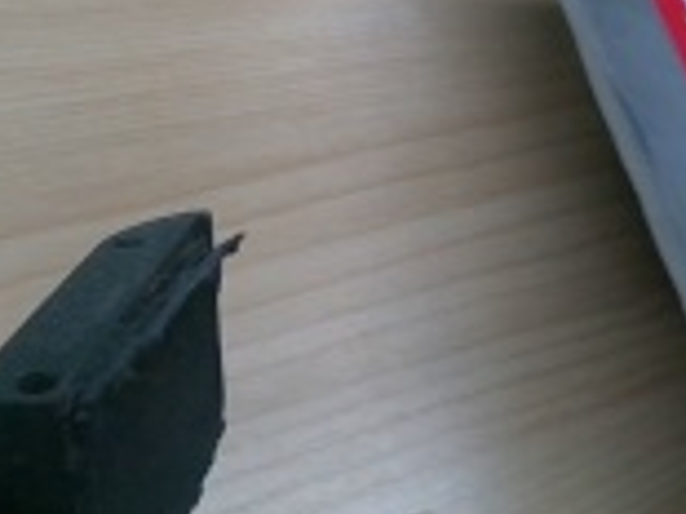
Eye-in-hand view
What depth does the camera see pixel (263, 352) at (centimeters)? 19.6 centimeters.
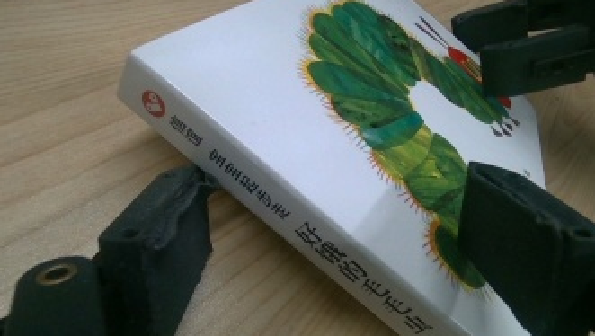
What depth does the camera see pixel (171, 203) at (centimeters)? 7.5 centimeters.
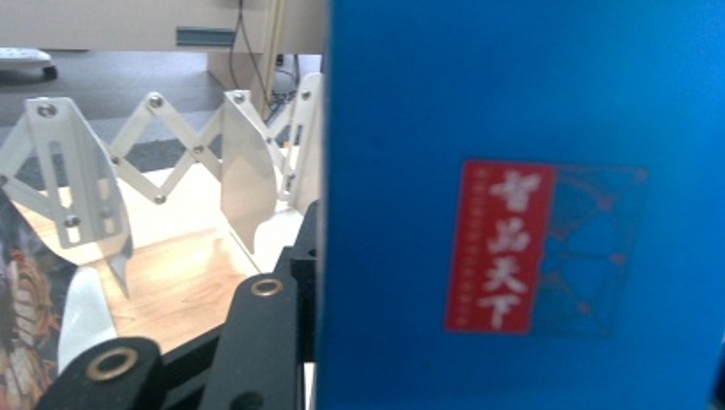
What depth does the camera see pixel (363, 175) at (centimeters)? 5.4 centimeters.
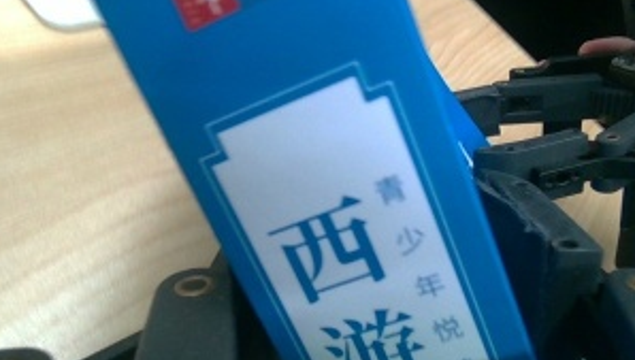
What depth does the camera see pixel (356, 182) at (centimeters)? 6.3 centimeters.
